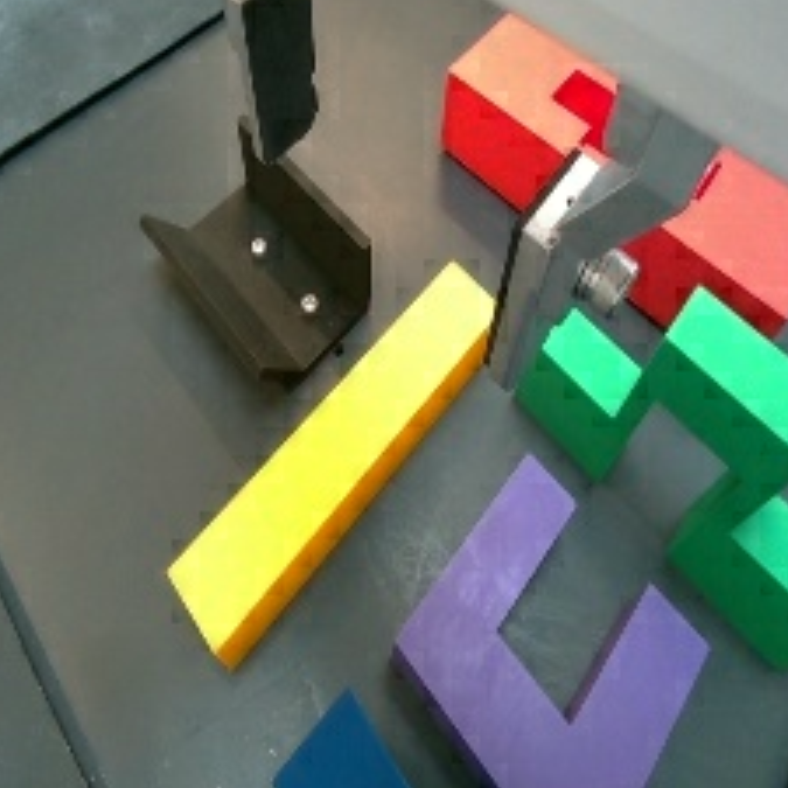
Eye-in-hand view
> From the camera's viewpoint, would 'go left of the yellow bar' be a good hint for finding the green block at (709, 425)?
no
> The gripper is over the black fixture and must go to the green block at (709, 425). Which way across the image should it move, right or left?
right
> If a depth image from this camera shows near things brighter, would the green block at (709, 425) appear darker than the black fixture?
no
